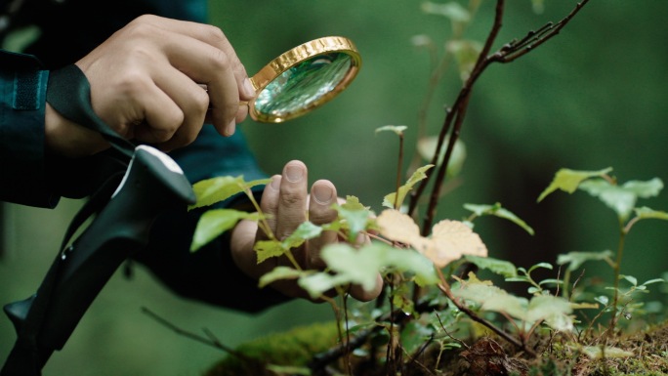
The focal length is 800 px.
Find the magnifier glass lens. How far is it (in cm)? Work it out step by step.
Location: (303, 85)
Edges: (257, 110), (351, 58)
Apparent size = √((351 − 257)² + (110 − 58)²) = 107 px
True size ≈ 6.2 cm
Depth = focal length × true size ÷ apparent size = 800 × 6.2 ÷ 107 = 46.4 cm
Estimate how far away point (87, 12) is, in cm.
62.0
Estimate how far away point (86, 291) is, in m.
0.341
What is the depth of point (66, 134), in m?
0.396
